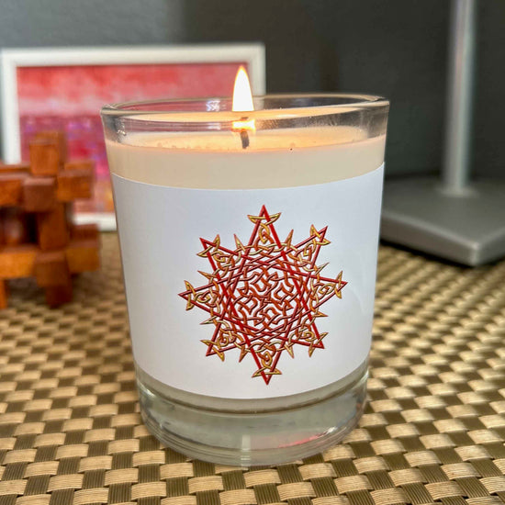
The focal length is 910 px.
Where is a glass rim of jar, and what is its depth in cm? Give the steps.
Pixel: (224, 115)
Edge pixels: (100, 112), (387, 101)
Apparent size = sqrt((387 - 100)**2 + (112 - 101)**2) = 287 px
True size ~ 7.7 cm
Depth = focal length * true size / apparent size = 910 * 7.7 / 287 = 24.4 cm
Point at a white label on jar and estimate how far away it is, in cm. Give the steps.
Pixel: (251, 283)
Edge pixels: (126, 288), (374, 279)
Apparent size = sqrt((374 - 126)**2 + (288 - 279)**2) = 248 px
True size ~ 6.6 cm
Depth = focal length * true size / apparent size = 910 * 6.6 / 248 = 24.2 cm
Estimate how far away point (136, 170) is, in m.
0.24
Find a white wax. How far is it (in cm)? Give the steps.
Pixel: (247, 162)
Edge pixels: (109, 162), (382, 154)
Apparent size = sqrt((382 - 109)**2 + (162 - 154)**2) = 273 px
True size ~ 7.0 cm
Depth = focal length * true size / apparent size = 910 * 7.0 / 273 = 23.3 cm
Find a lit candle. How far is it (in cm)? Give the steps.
Pixel: (249, 265)
Edge pixels: (241, 72), (254, 464)
Apparent size = sqrt((254 - 241)**2 + (464 - 72)**2) = 392 px
True size ~ 10.4 cm
Depth = focal length * true size / apparent size = 910 * 10.4 / 392 = 24.1 cm
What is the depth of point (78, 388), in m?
0.30
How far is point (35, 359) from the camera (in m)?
0.33
